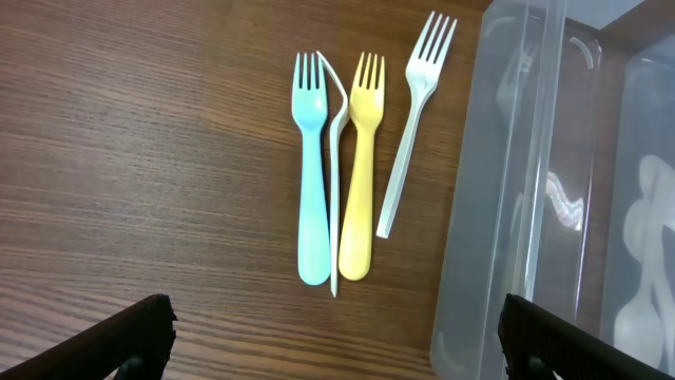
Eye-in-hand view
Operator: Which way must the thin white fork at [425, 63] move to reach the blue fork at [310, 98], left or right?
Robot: Left.
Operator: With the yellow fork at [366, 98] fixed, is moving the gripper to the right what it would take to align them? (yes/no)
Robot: Yes.
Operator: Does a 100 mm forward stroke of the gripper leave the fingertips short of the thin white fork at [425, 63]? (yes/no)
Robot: Yes.
